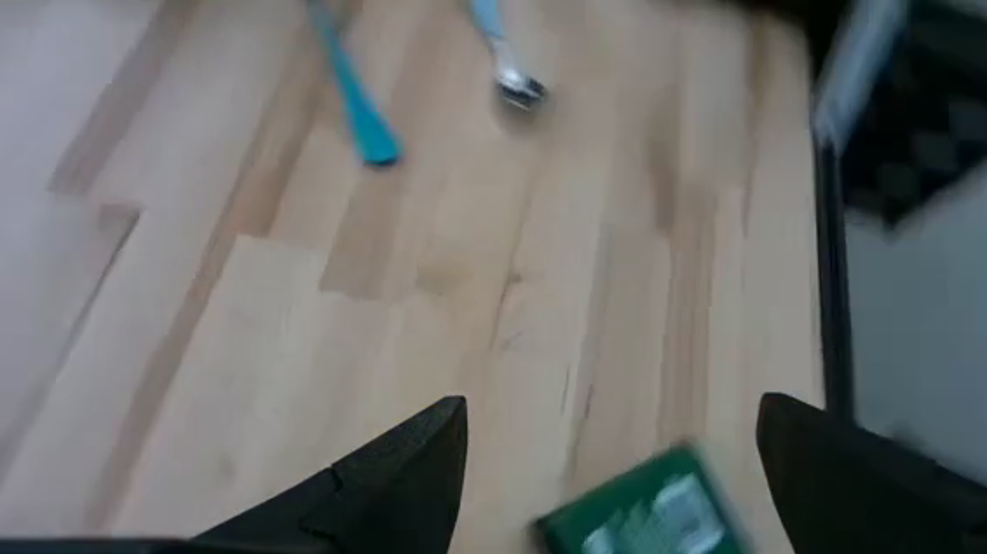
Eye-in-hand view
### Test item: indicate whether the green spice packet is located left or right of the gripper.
right

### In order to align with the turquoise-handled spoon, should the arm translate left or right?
left

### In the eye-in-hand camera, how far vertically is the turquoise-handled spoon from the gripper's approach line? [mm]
61 mm up

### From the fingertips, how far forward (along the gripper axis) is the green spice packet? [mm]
roughly 93 mm

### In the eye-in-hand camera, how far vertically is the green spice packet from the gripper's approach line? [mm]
109 mm down

